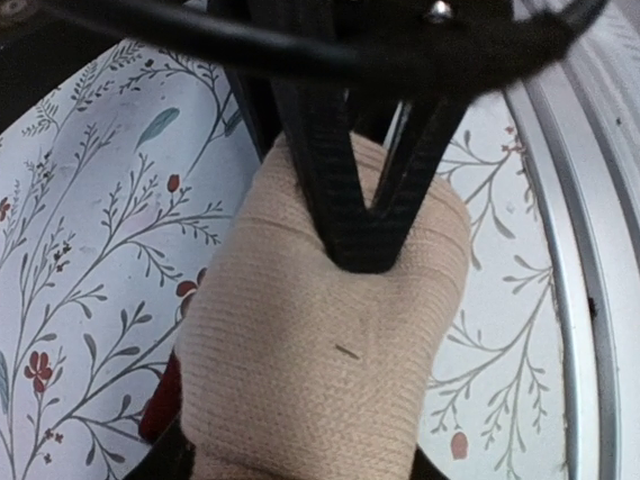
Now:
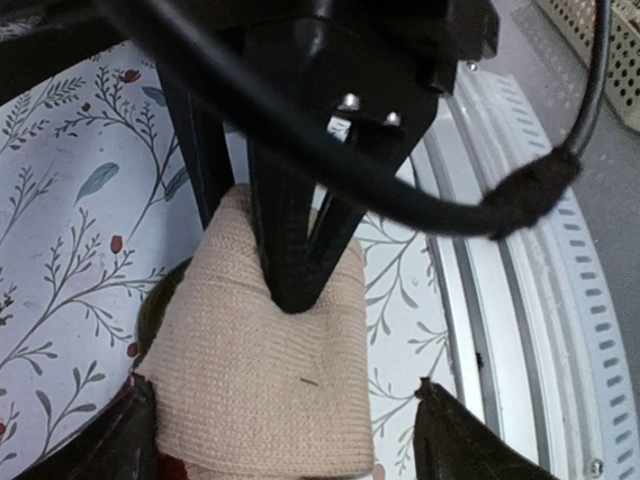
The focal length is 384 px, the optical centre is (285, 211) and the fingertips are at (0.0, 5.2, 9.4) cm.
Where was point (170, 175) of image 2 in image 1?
[231, 112]
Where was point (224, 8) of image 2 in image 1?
out of view
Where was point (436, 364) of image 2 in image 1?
[539, 308]
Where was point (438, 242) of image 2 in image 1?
[536, 163]
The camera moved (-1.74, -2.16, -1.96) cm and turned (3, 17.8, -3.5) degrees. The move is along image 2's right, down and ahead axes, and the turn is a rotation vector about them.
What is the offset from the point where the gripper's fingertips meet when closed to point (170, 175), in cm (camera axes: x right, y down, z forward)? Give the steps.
Same point in image 1: (231, 112)
Lens distortion: small
Without the rotation = (231, 112) rotated by (-3, -17.8, 3.5) degrees = (107, 118)
Disparity in x = 107 - 170 = -63 px
Pixels from centre = 107 - 285 = -178 px
Depth = (focal length * move right - pixels from centre * move ahead) / disparity = (384 * (-1.74) - (-178) * (-1.96)) / (-63) = (-668.16 - 348.88) / (-63) = -1017.04 / (-63) = 16.1 cm
Right of the camera: about -5.0 cm
Down from the camera: about -1.6 cm
Offset = (right, down, depth) - fingertips = (-5.0, -1.6, 16.1) - (0.0, 5.2, 9.4) = (-5.0, -6.8, 6.7) cm
Between the fingers? no
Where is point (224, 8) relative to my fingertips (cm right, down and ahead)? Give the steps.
Same point in image 1: out of view, so can't triangulate
Depth: about 8.4 cm
Right of the camera: about -1.5 cm
Down from the camera: about -5.0 cm
Offset = (right, down, depth) - fingertips = (-1.5, -5.0, 8.4) - (0.0, 5.2, 9.4) = (-1.5, -10.2, -1.0) cm
Between the fingers? no
